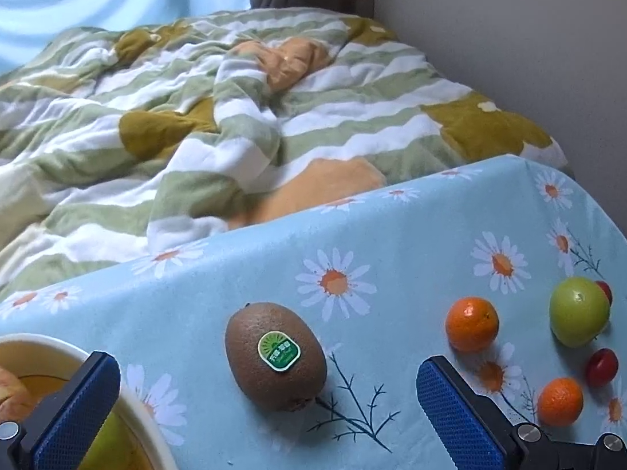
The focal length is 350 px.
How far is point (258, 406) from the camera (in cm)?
18.8
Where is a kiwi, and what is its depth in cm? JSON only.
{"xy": [277, 360], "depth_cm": 16.8}
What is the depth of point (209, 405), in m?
0.188
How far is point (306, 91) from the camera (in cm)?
68.3
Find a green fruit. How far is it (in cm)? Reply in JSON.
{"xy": [105, 461], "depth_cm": 13.3}
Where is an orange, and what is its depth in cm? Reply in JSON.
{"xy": [471, 324], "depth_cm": 18.6}
